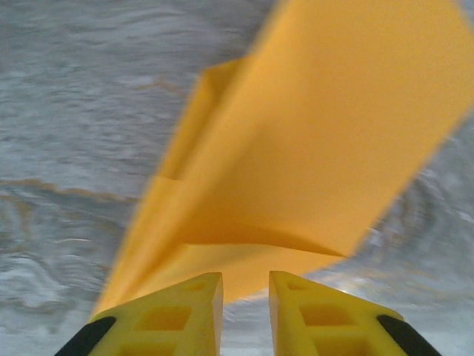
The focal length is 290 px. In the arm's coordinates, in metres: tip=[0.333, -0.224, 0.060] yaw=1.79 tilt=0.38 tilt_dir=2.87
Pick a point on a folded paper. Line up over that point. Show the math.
Folded paper: pixel (311, 148)
Where the gripper would land: (228, 245)
Error right in the picture ≈ 0.037 m
Error up in the picture ≈ 0.044 m
Picture right, in the arm's axes = (cos(yaw), sin(yaw)) = (cos(1.79), sin(1.79)) = (-0.217, 0.976)
Picture up, in the arm's axes = (-sin(yaw), cos(yaw)) = (-0.976, -0.217)
Move = error right × picture right + error up × picture up = 0.037 × (-0.217, 0.976) + 0.044 × (-0.976, -0.217) = (-0.051, 0.027) m
Target = tip + move = (0.333, -0.224) + (-0.051, 0.027) = (0.282, -0.197) m
Distance to move = √((-0.051)² + 0.027²) = 0.058 m
Lined up before moving (within 0.02 m)? 0.058 ≥ 0.02, so no
